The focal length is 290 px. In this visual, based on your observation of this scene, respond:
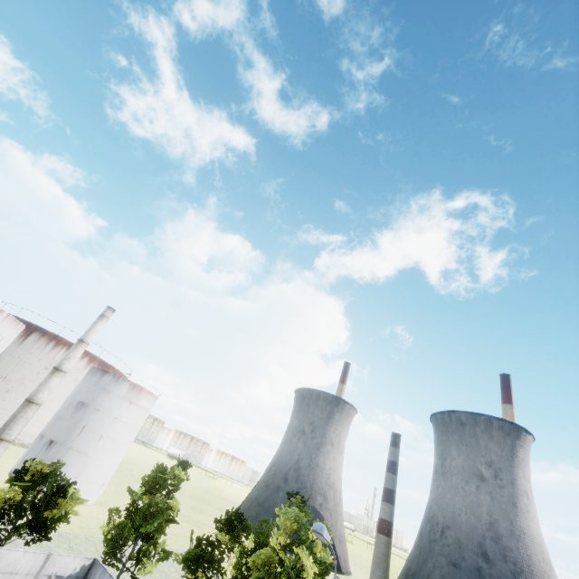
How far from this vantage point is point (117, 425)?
153 ft

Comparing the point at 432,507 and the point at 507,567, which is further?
the point at 432,507

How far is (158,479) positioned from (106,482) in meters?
35.0

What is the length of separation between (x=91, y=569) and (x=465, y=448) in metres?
82.7

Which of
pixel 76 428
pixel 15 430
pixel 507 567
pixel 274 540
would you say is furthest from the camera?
pixel 507 567

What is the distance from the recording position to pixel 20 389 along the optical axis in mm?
65438

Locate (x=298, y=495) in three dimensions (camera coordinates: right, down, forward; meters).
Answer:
(0.48, 11.52, 16.20)

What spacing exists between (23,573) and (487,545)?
79.8 metres

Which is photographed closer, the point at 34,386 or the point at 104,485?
the point at 104,485

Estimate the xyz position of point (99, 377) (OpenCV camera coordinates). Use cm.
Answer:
(-3184, 1475, 4841)

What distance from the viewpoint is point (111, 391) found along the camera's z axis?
47.6m

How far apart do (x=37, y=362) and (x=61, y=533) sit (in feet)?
172

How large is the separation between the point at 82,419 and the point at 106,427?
3.62 m

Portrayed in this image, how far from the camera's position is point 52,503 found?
19.4m

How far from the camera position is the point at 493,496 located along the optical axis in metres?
65.4

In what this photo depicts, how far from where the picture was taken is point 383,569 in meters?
74.8

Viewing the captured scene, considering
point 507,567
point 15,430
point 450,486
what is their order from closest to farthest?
point 15,430
point 507,567
point 450,486

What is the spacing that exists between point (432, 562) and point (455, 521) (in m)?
9.57

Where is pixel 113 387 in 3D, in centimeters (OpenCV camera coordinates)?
(-2910, 1623, 4788)

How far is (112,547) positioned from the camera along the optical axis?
65.0ft

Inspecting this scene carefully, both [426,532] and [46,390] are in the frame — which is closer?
[46,390]

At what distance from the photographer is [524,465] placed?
70.4m

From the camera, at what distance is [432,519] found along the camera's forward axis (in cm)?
6900
